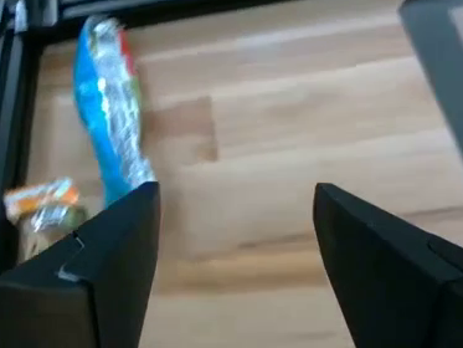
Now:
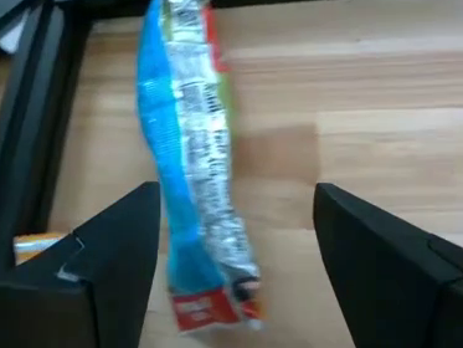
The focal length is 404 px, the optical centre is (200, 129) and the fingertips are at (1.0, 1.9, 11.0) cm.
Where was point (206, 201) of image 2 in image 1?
[125, 153]
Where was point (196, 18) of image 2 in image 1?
[114, 38]
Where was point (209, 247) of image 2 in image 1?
[127, 179]
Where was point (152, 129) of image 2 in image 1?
[87, 114]
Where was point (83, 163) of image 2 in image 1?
[46, 142]
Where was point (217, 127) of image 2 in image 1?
[131, 107]
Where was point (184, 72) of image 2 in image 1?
[107, 76]
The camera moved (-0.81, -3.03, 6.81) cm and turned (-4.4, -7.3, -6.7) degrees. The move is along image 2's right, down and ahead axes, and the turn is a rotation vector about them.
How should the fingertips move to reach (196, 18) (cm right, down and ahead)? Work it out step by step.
Match in image 1: (114, 38)
Lens distortion: small, but the shift is too small to rely on once the turn is undone
Estimated depth ≈ 15.6 cm
Right of the camera = (x - centre x) · depth / focal length = (196 - 200) · 15.6 / 404 = -0.2 cm
Down from the camera = (y - centre y) · depth / focal length = (18 - 129) · 15.6 / 404 = -4.3 cm
From the fingertips = (right, down, depth) - fingertips = (-0.2, -4.3, 15.6) - (1.0, 1.9, 11.0) = (-1.2, -6.2, 4.6) cm
Would the fingertips close on that exact spot? no
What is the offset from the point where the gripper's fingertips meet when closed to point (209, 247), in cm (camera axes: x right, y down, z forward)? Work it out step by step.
Match in image 1: (127, 179)
Lens distortion: small
Without the rotation = (127, 179) rotated by (4.4, 7.3, 6.7) degrees = (176, 142)
Shift in y = 142 - 247 = -105 px
Pixels from centre = 142 - 129 = 13 px
Depth = (focal length · move down - pixels from centre · move ahead) / shift = (404 · (-3.03) - 13 · 6.81) / (-105) = (-1224.12 - 88.53) / (-105) = -1312.65 / (-105) = 12.5 cm
Right of the camera = (x - centre x) · depth / focal length = (209 - 200) · 12.5 / 404 = 0.3 cm
Down from the camera = (y - centre y) · depth / focal length = (247 - 129) · 12.5 / 404 = 3.7 cm
From the fingertips = (right, down, depth) - fingertips = (0.3, 3.7, 12.5) - (1.0, 1.9, 11.0) = (-0.7, 1.8, 1.5) cm
Would the fingertips close on that exact spot? no
